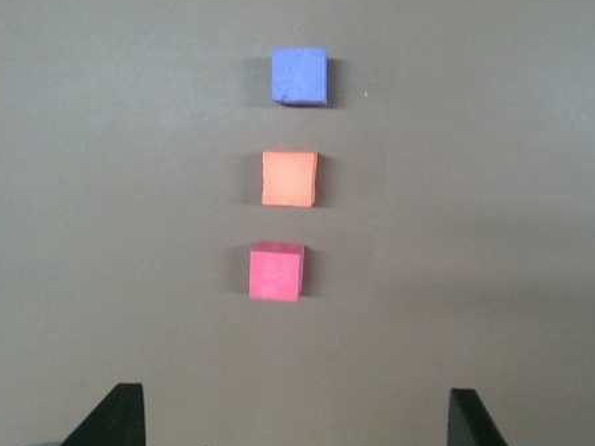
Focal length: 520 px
**Question:** Is the purple cube at [300, 68] too wide relative to a 0.1 m gripper opening? True or false?
**Answer:** False

**Question:** Considering only width, is the orange block at [288, 170] narrow enough to pass between fingers opened to 0.086 m? True or false?
**Answer:** True

**Question:** To put the purple cube at [300, 68] at the orange block at [288, 170], which way in the frame must it move? Answer with up or down.
**Answer:** down

**Question:** Assuming the red-pink cube at [276, 263] stays put, should the purple cube at [300, 68] be carried down or up in the picture to reach it?
**Answer:** down

